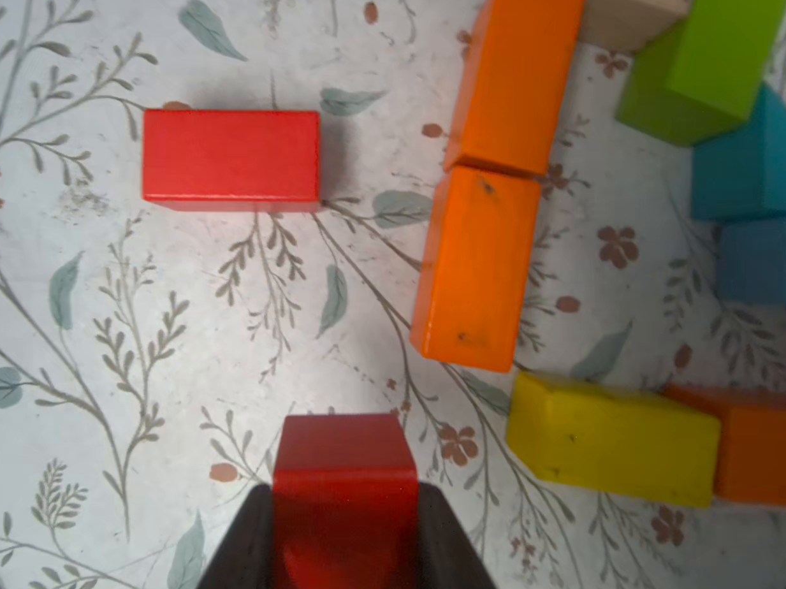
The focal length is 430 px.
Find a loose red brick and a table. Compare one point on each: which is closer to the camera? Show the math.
Loose red brick: pixel (231, 157), depth ≈ 13.9 cm
Table: pixel (22, 302), depth ≈ 16.5 cm
Compare the depths: 13.9 < 16.5
Answer: loose red brick
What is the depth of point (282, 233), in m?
0.17
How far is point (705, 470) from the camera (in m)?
0.14
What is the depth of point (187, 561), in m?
0.17
